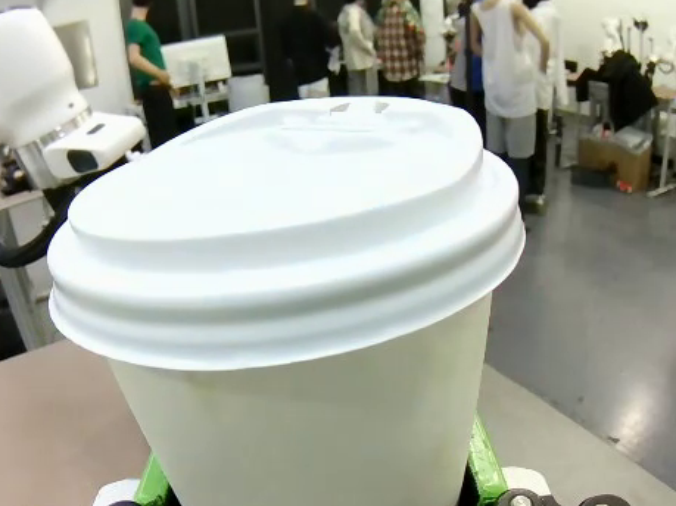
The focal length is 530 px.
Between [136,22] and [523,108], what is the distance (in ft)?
9.789

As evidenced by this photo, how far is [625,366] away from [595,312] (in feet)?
1.460

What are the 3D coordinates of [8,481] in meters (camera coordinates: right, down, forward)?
(-0.428, 0.296, 0.561)

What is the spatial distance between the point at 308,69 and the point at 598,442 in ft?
12.434

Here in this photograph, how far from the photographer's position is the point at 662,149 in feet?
13.873

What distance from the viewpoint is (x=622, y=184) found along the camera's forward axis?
4.094 metres

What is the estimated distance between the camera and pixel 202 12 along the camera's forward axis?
581.6 centimetres

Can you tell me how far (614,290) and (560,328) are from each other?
1.776 ft

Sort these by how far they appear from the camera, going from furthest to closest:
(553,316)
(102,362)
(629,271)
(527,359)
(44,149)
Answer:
(629,271) > (553,316) > (527,359) > (102,362) > (44,149)

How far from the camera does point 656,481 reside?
144.8 cm

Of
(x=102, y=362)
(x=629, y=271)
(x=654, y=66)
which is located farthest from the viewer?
(x=654, y=66)

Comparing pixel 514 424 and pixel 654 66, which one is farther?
pixel 654 66

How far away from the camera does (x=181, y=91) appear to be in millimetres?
4975

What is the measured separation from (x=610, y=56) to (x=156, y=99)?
381.2 centimetres

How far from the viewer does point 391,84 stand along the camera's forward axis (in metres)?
5.080

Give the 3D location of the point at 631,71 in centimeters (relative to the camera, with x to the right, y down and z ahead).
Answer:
(235.0, -147.0, 367.6)

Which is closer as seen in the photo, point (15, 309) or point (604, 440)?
point (604, 440)

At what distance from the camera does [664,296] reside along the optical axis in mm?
2534

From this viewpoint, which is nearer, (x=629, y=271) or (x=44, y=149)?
(x=44, y=149)

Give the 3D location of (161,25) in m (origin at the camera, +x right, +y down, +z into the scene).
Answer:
(-1.990, -2.681, 5.628)

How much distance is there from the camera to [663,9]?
15.989 feet

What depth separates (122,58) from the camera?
5596mm

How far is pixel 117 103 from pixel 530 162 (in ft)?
15.138
